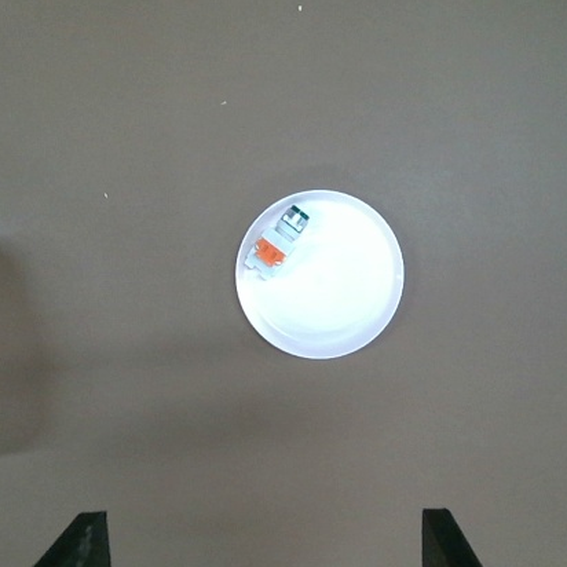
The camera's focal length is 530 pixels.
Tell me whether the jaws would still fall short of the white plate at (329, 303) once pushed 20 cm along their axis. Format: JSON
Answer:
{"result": true}
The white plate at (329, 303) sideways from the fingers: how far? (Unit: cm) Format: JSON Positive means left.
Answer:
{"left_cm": -4.8}
